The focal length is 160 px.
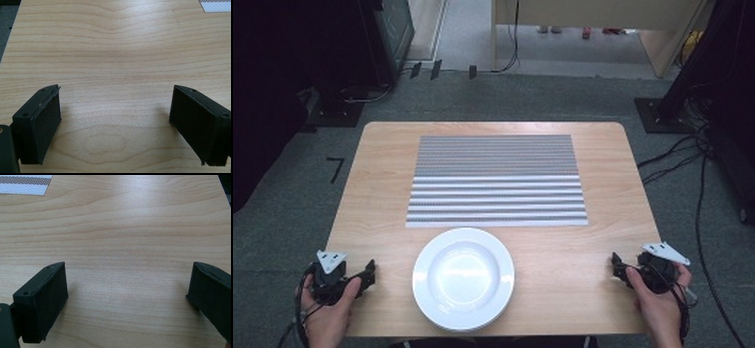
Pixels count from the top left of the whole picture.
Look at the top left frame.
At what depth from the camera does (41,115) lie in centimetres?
6.5

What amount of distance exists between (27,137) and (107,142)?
0.049 metres

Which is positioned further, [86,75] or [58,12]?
[58,12]

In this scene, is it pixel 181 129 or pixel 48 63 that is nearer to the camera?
pixel 181 129

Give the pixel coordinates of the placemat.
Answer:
(227, 4)

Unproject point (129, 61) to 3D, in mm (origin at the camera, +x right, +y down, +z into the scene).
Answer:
(11, -20, 126)

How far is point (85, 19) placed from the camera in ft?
0.473

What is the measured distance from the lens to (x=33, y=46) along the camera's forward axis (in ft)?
0.414

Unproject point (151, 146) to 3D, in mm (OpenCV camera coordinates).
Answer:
(21, 36, 98)

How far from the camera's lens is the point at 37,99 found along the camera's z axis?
0.236ft

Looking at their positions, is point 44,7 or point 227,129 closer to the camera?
point 227,129

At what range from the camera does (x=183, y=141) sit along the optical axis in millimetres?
101

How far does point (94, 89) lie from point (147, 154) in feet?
0.175

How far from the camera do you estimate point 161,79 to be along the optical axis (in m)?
0.120

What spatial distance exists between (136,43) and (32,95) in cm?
9.0

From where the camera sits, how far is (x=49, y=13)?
145 millimetres

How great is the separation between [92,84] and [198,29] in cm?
10.7

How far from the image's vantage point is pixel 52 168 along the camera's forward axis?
0.288ft
